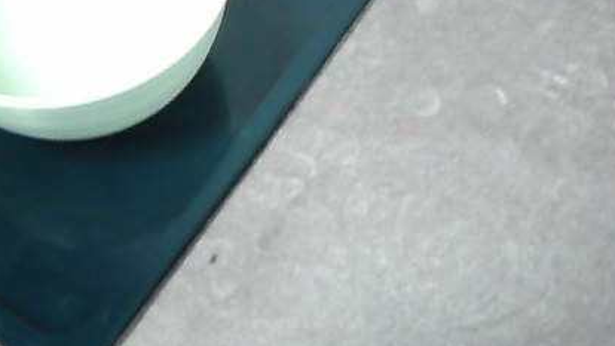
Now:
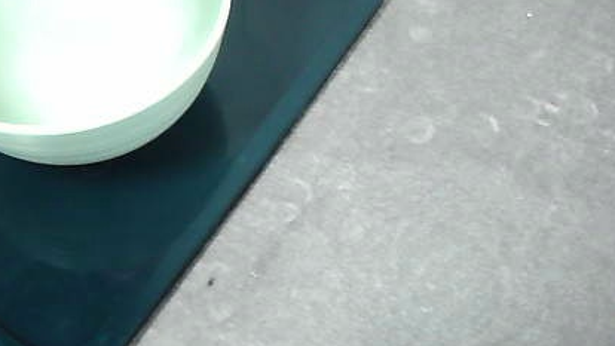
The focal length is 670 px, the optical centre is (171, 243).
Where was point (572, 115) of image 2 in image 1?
[581, 86]
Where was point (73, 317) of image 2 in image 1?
[74, 294]
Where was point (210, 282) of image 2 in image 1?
[212, 259]
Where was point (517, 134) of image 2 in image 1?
[526, 107]
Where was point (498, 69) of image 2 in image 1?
[506, 40]
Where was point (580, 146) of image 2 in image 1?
[589, 118]
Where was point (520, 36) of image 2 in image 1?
[529, 6]
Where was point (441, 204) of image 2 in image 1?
[448, 178]
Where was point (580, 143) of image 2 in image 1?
[589, 115]
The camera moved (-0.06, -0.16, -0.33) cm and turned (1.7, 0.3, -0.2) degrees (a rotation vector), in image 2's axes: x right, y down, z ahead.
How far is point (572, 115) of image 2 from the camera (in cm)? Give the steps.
In image 1: (581, 86)
Lens distortion: small
With the camera's turn undone = (581, 86) rotated by (-1.7, -0.3, 0.2) degrees = (574, 109)
Shift in y = 109 - 115 = -6 px, too small to triangulate
Estimated depth ≈ 29.6 cm
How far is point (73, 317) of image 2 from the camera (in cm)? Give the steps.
In image 1: (74, 294)
Lens distortion: small
With the camera's turn undone = (74, 294) rotated by (-1.7, -0.3, 0.2) degrees = (70, 314)
Shift in x = 70 - 73 = -3 px, too small to triangulate
Estimated depth ≈ 26.5 cm
